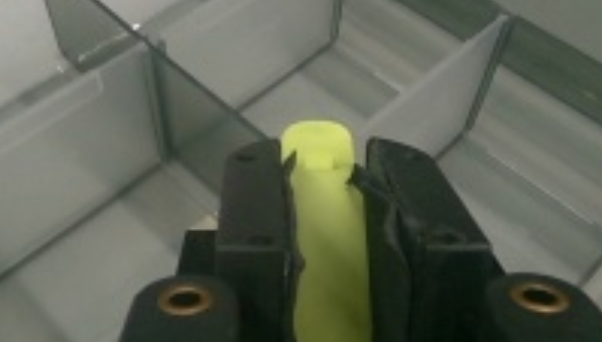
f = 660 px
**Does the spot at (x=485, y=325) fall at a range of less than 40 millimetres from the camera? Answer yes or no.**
No

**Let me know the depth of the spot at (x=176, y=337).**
65 millimetres

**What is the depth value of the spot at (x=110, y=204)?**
162 millimetres

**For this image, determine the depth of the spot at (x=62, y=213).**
151 millimetres

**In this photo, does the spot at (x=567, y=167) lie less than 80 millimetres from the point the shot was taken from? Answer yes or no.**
No

